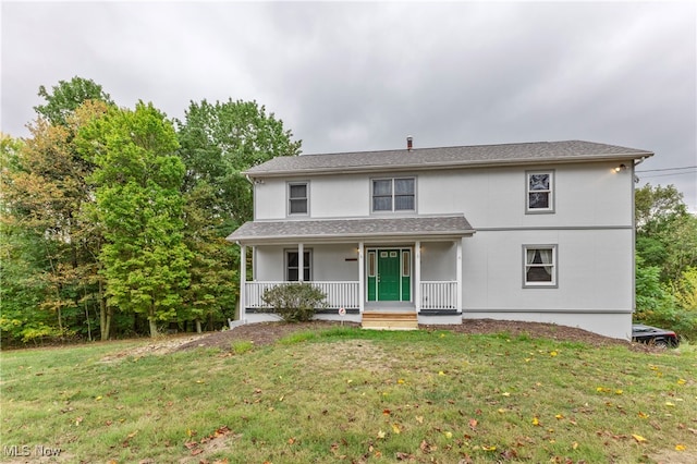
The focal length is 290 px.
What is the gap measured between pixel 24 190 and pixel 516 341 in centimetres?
1957

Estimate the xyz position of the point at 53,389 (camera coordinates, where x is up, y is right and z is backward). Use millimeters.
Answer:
(-2730, -5110, -5039)

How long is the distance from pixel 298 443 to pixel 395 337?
4.91m

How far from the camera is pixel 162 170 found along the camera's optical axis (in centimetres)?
1273

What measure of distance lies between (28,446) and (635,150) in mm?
14920

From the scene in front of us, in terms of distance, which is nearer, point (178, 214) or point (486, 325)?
point (486, 325)

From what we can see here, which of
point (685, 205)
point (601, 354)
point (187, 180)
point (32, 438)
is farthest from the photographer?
point (685, 205)

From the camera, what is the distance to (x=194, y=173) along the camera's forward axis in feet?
55.2

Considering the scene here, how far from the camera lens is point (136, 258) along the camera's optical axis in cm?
1219

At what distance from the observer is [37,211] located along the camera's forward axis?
42.3ft

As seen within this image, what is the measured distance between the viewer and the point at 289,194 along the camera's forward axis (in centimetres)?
1164

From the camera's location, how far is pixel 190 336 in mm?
12047

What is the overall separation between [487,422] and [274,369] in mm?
3612

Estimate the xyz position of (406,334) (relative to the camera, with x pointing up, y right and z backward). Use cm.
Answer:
(-279, 158, -788)

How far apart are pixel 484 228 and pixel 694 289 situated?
15.6 meters

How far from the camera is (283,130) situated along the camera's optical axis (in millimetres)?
20984

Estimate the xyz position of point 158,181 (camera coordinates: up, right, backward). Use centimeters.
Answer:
(230, -864, -1320)

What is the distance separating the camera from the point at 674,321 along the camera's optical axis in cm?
1481

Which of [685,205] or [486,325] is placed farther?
[685,205]

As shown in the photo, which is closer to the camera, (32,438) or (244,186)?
(32,438)

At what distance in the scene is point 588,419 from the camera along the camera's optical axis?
351 cm

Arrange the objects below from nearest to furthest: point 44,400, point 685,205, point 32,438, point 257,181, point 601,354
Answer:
point 32,438
point 44,400
point 601,354
point 257,181
point 685,205

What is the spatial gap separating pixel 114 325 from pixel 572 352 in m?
19.2
